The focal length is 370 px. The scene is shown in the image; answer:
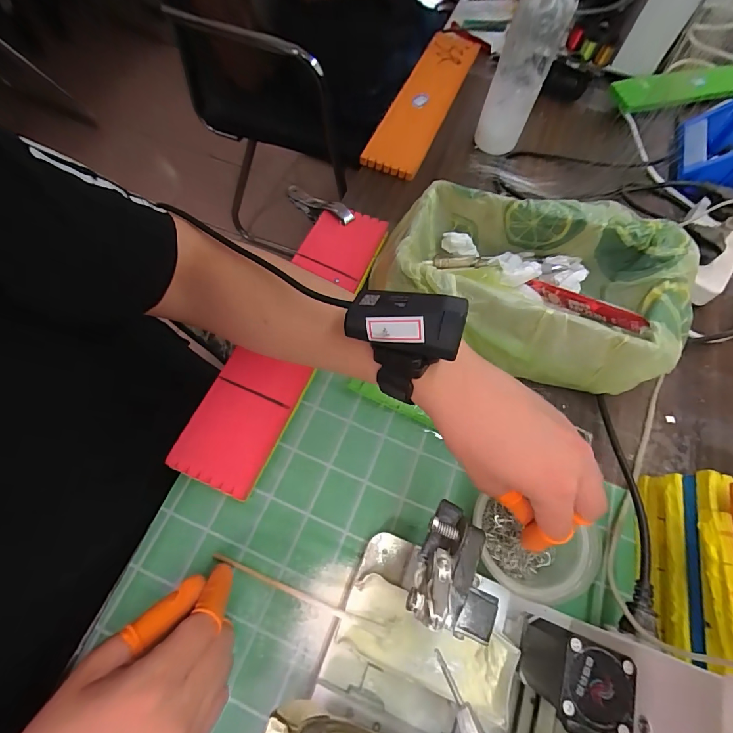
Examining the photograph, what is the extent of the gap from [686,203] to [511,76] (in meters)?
0.30

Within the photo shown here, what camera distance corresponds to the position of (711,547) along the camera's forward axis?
0.27 m

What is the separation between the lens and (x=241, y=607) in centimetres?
31.2

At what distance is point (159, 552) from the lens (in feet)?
1.06

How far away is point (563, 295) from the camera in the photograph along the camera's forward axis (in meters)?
0.36

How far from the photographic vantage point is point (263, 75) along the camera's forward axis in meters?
0.83

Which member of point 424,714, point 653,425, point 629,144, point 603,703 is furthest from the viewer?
point 629,144

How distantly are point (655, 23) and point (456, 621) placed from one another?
0.81 meters

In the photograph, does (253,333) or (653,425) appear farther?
(653,425)

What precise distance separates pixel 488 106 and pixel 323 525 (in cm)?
55.5

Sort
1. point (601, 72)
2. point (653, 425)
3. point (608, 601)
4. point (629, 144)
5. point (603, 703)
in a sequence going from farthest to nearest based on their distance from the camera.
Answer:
point (601, 72) > point (629, 144) > point (653, 425) > point (608, 601) > point (603, 703)

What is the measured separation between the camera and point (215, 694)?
0.24m

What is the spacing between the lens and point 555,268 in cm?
39.3

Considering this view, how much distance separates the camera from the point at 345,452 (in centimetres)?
36.9

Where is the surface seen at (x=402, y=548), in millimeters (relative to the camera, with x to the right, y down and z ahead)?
(31, 155, 317)

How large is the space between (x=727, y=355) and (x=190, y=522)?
1.993 feet

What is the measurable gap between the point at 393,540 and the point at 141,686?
0.19m

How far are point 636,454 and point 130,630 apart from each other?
46.2 centimetres

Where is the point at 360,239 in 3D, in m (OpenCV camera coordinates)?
(-0.007, -0.159, 0.463)

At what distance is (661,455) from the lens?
38.4cm

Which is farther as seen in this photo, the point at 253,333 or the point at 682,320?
the point at 682,320

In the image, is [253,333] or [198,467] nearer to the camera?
[253,333]

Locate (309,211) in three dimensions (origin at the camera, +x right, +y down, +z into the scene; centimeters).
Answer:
(-7.6, -20.6, 49.5)
